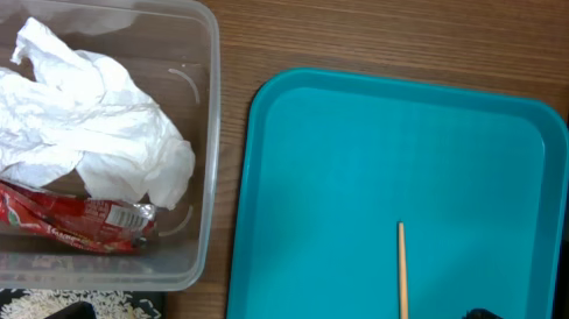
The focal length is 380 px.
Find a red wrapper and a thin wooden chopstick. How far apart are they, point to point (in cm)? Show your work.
Red wrapper: at (97, 225), depth ~ 30.7 cm
Thin wooden chopstick: at (402, 245), depth ~ 35.3 cm
Difference in the image plane ~ 26.4 cm
Depth difference = 35.3 - 30.7 = 4.6 cm
Total distance = sqrt(difference in the image plane**2 + depth difference**2) = sqrt(26.4**2 + 4.6**2) = 26.8 cm
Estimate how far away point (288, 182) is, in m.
0.342
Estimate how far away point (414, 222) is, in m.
0.355
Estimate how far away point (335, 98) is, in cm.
34.3
